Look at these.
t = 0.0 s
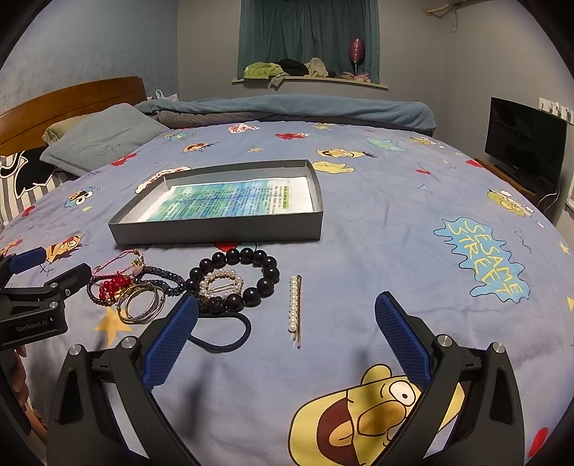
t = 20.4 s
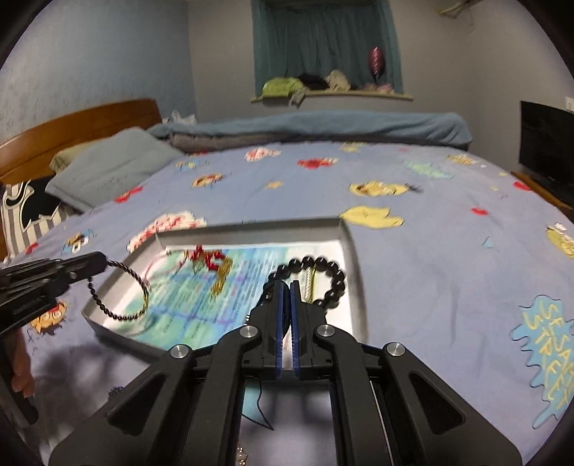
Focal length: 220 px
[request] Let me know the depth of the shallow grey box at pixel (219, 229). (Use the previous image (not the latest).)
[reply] The shallow grey box at pixel (219, 229) sits about 24.0 cm away.
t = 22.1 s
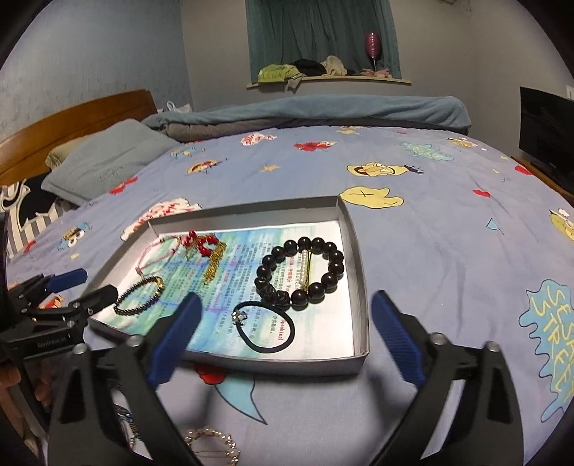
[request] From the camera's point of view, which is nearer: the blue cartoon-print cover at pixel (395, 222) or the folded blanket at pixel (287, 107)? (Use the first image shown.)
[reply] The nearer one is the blue cartoon-print cover.
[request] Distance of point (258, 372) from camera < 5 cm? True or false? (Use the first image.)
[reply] False
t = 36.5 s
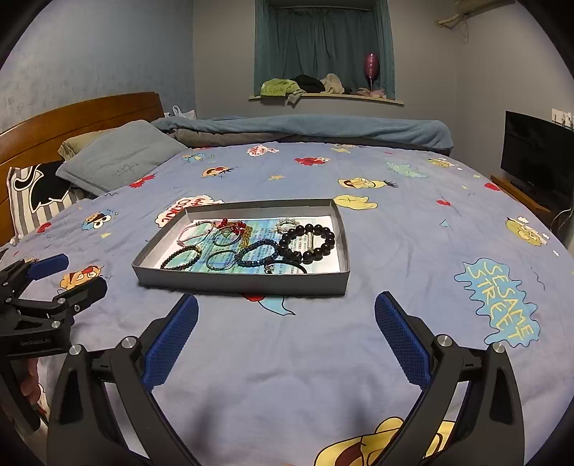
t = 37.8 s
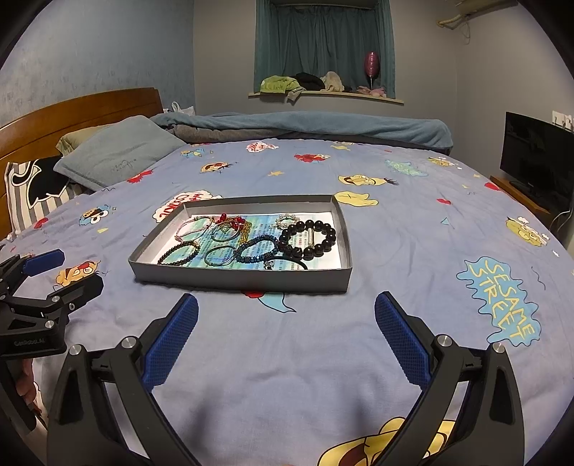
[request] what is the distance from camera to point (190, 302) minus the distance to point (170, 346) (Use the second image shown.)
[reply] It's 5.2 cm deeper.
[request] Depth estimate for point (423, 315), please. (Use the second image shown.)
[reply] Looks like 16.1 cm.
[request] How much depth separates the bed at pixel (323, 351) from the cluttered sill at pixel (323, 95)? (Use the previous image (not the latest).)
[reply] The gap is 173.1 cm.
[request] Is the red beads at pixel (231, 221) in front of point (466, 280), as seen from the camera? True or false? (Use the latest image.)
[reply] False
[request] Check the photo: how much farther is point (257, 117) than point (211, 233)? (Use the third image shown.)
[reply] Around 68.0 cm deeper.
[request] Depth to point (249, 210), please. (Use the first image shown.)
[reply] It's about 31.2 cm away.
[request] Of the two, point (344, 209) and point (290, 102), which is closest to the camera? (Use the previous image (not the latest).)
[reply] Point (344, 209).
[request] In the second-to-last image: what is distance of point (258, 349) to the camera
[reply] Depth: 18.6 cm.
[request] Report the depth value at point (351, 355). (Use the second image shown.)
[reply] Maybe 6.3 cm.
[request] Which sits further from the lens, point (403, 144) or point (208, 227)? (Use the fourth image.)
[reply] Point (403, 144) is further away.
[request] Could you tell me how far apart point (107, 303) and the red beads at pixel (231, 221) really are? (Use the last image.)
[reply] Estimated: 25.1 cm.
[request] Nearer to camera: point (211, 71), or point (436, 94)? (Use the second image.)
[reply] Point (436, 94) is closest.
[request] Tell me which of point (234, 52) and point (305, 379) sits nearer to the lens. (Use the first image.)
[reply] That would be point (305, 379).
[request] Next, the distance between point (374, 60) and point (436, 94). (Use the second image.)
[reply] That's roughly 82.9 cm.
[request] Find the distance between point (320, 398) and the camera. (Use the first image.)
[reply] Approximately 10.9 cm.
